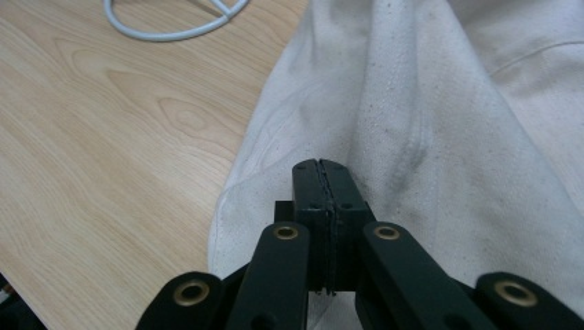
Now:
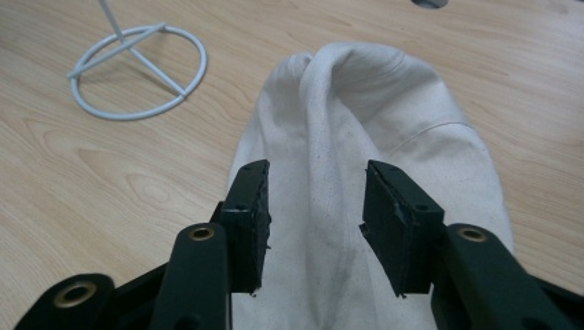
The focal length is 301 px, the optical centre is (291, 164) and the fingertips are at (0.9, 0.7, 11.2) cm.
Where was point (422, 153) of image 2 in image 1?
[525, 84]
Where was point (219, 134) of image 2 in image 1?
[267, 58]
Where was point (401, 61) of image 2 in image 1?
out of view
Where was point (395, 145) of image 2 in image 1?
[489, 69]
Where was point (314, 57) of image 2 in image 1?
out of view
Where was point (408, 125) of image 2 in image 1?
[513, 42]
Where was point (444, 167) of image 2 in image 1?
[557, 105]
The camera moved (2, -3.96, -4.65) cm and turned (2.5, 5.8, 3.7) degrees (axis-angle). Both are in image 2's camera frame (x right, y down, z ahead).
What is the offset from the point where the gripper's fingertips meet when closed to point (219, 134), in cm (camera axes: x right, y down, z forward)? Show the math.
Match in image 1: (267, 58)
Lens distortion: small
With the camera's turn undone = (267, 58) rotated by (-2.5, -5.8, -3.7) degrees = (230, 74)
Parallax in y = 74 - 134 = -60 px
Pixels from centre = 74 - 164 = -90 px
Depth = (focal length * move down - pixels from centre * move ahead) / parallax = (301 * (-3.96) - (-90) * (-4.65)) / (-60) = (-1191.96 - 418.5) / (-60) = -1610.46 / (-60) = 26.8 cm
Right of the camera = (x - centre x) * depth / focal length = (219 - 291) * 26.8 / 301 = -6.4 cm
Down from the camera = (y - centre y) * depth / focal length = (134 - 164) * 26.8 / 301 = -2.7 cm
From the fingertips = (right, down, depth) - fingertips = (-6.4, -2.7, 26.8) - (0.9, 0.7, 11.2) = (-7.3, -3.4, 15.6) cm
Between the fingers? no
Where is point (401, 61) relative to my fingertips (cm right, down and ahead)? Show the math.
Match in image 1: out of view, so can't triangulate
Depth by eye ≈ 19.1 cm
Right of the camera = (x - centre x) * depth / focal length = (401 - 291) * 19.1 / 301 = 7.0 cm
Down from the camera = (y - centre y) * depth / focal length = (61 - 164) * 19.1 / 301 = -6.5 cm
From the fingertips = (right, down, depth) - fingertips = (7.0, -6.5, 19.1) - (0.9, 0.7, 11.2) = (6.1, -7.2, 7.9) cm
Between the fingers? no
